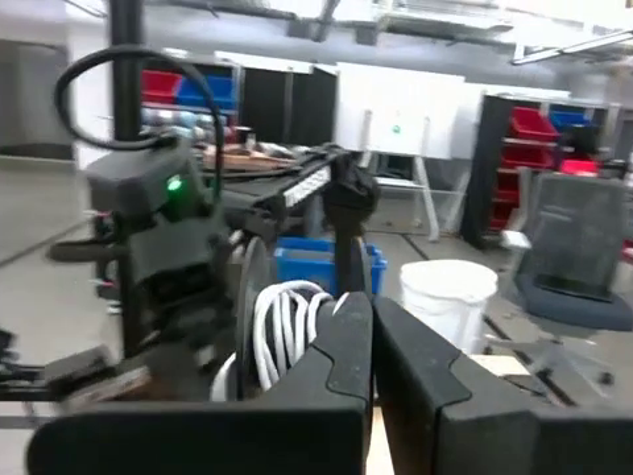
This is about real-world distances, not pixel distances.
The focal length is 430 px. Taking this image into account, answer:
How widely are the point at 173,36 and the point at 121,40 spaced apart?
4.900 m

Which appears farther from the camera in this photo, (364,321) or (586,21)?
(586,21)

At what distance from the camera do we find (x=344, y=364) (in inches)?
2.69

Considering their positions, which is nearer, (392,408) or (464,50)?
(392,408)

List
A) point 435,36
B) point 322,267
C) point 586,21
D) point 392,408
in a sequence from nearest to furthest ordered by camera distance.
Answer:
point 392,408 → point 322,267 → point 586,21 → point 435,36

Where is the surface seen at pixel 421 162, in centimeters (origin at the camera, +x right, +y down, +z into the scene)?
(128.7, -91.0, 519.8)

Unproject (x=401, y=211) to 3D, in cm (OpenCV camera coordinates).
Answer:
(111.2, -33.3, 554.4)

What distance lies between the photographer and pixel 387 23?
496.8 cm

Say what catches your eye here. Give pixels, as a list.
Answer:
- white coils (284, 323)

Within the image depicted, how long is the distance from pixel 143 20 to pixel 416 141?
4.719 meters

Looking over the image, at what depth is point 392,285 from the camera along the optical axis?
11.113ft

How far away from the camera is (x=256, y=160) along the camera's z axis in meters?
2.462

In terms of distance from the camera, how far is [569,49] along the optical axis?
4.744 metres

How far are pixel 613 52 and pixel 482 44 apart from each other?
1.566 meters

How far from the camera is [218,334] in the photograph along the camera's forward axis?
0.902ft

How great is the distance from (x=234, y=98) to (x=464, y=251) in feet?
9.163

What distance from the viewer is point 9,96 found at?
517.0 cm

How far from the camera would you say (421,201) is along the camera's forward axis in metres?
5.379
